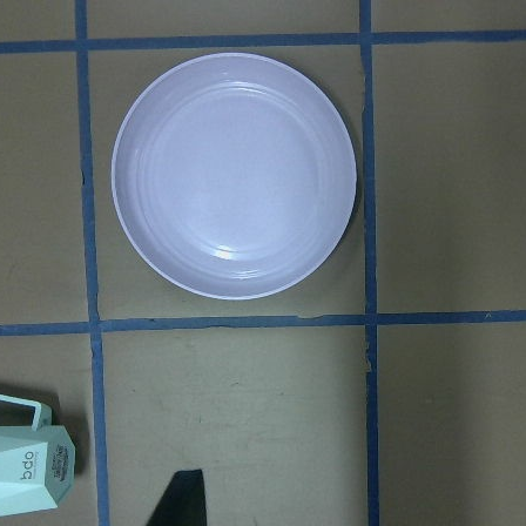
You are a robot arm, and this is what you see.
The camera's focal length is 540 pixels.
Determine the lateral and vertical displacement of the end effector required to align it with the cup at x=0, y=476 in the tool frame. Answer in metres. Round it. Move 0.27 m left and 0.12 m down.
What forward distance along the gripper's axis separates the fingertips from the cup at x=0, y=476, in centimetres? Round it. 25 cm or so.
